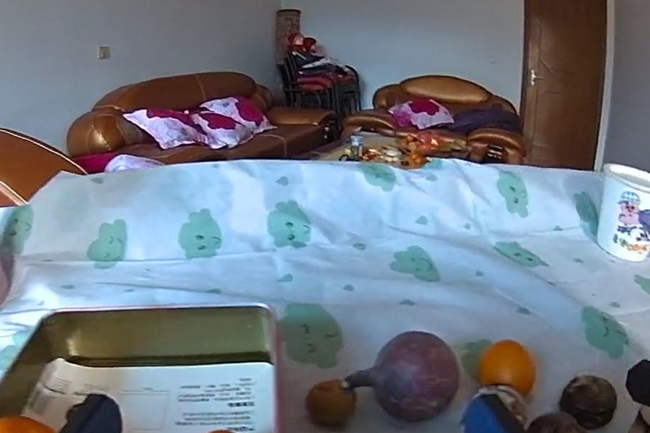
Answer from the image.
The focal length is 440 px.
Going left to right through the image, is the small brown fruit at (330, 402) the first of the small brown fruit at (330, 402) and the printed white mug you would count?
yes

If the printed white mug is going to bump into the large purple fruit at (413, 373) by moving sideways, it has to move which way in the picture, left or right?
left

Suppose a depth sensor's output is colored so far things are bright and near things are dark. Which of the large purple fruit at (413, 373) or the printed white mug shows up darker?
the large purple fruit

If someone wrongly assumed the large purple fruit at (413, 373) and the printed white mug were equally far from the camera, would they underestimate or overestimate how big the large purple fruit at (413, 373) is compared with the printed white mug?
overestimate

